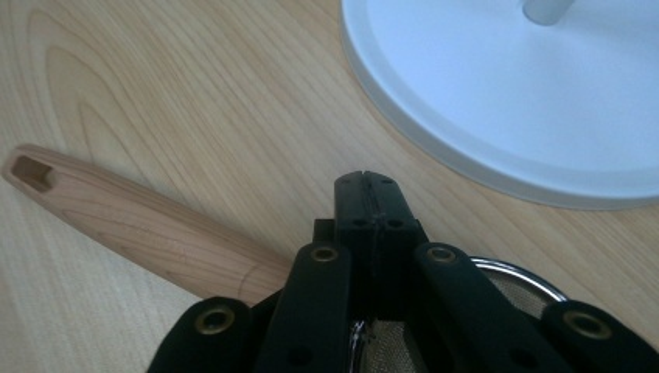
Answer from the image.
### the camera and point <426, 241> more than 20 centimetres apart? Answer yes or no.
no

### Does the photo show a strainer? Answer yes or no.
yes

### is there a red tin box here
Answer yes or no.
no

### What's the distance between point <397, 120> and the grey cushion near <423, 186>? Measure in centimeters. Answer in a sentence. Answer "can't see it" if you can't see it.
can't see it

